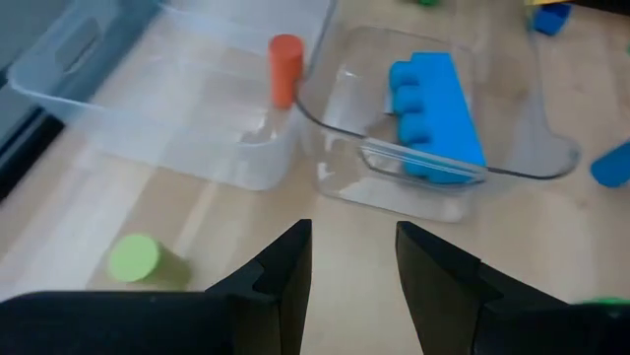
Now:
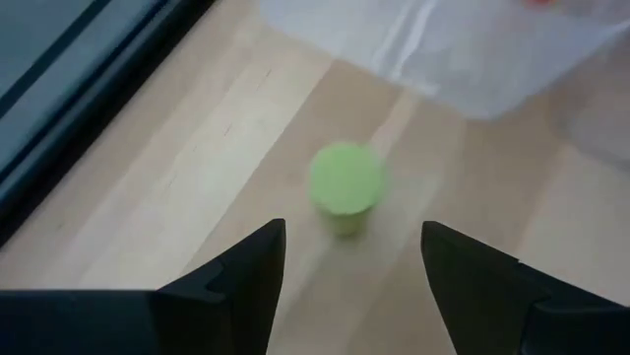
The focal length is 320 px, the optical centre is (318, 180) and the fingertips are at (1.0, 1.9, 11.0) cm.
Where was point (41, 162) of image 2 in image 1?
out of view
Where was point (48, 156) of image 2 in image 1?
out of view
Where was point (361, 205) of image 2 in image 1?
[144, 272]
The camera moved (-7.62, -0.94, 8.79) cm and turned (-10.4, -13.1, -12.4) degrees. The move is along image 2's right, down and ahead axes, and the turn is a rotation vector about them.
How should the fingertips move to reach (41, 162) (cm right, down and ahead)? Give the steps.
Match in image 1: out of view, so can't triangulate
Depth by eye ≈ 18.8 cm
Right of the camera ≈ -16.5 cm
Down from the camera ≈ -1.1 cm
From the fingertips = (right, down, depth) - fingertips = (-16.5, -1.1, 18.8) - (1.0, 1.9, 11.0) = (-17.5, -3.0, 7.8) cm
Between the fingers? no
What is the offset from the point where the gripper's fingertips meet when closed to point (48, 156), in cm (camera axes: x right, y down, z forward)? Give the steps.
Match in image 1: out of view, so can't triangulate
Depth by eye ≈ 18.9 cm
Right of the camera ≈ -16.1 cm
Down from the camera ≈ -1.5 cm
From the fingertips = (right, down, depth) - fingertips = (-16.1, -1.5, 18.9) - (1.0, 1.9, 11.0) = (-17.1, -3.4, 7.9) cm
Between the fingers? no
